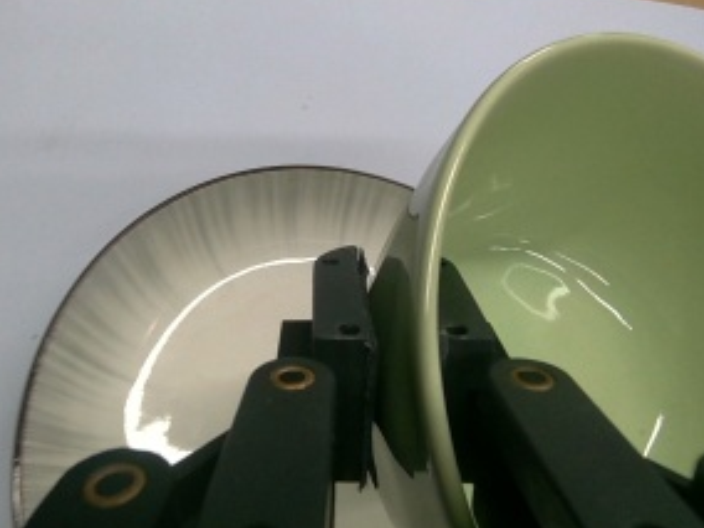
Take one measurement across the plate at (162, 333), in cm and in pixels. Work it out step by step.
Real size ≈ 13.7 cm
Edges: (13, 510), (317, 166)
Size in pixels = √((317 - 13)² + (510 - 166)²) = 459 px
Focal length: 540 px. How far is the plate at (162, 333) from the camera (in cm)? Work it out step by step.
Depth = focal length × real size / size in pixels = 540 × 13.7 / 459 = 16.1 cm
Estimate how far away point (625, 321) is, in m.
0.168
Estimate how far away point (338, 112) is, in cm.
26.3
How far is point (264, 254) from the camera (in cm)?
19.8
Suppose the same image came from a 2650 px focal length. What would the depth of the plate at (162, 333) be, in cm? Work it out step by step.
Depth = focal length × real size / size in pixels = 2650 × 13.7 / 459 = 79.1 cm
